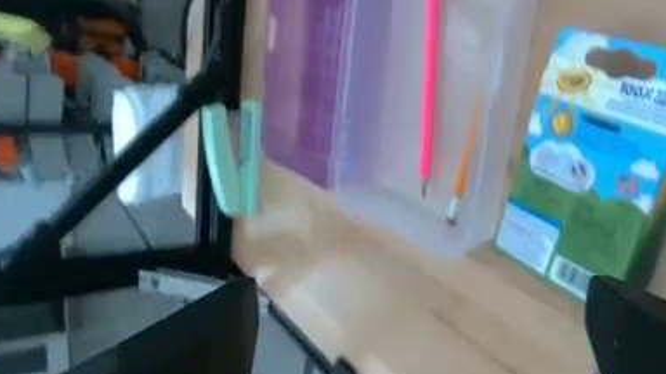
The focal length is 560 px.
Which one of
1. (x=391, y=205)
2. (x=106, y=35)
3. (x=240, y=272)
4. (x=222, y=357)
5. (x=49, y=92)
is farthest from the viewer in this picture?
(x=106, y=35)

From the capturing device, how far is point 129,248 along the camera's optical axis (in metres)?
0.626

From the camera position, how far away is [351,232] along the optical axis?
1.512ft

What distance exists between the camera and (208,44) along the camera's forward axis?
639 millimetres

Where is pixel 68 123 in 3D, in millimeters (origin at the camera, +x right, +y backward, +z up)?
(-1119, -2455, 267)

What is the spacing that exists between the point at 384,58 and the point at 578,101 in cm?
17.3

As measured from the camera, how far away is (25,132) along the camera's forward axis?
2.346 meters

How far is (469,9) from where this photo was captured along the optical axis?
1.089ft

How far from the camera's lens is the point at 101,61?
8.424 ft

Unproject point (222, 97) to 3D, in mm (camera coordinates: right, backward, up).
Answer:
(-118, -620, 96)

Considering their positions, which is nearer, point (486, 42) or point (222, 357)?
point (222, 357)

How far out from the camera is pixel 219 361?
0.086 meters

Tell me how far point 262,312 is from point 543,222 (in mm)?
415

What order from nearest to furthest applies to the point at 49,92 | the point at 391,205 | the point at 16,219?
the point at 391,205, the point at 49,92, the point at 16,219

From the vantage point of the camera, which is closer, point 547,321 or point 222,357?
point 222,357

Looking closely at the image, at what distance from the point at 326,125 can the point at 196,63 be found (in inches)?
12.18

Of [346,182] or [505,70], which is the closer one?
[505,70]

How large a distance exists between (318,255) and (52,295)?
0.290 metres

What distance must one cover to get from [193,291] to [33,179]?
2.155m

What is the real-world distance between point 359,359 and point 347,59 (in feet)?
0.792

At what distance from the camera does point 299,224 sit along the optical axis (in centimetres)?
53.8

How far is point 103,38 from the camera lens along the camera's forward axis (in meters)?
3.229

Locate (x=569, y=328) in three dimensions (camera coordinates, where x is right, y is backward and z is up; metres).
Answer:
(0.125, -0.285, -0.074)
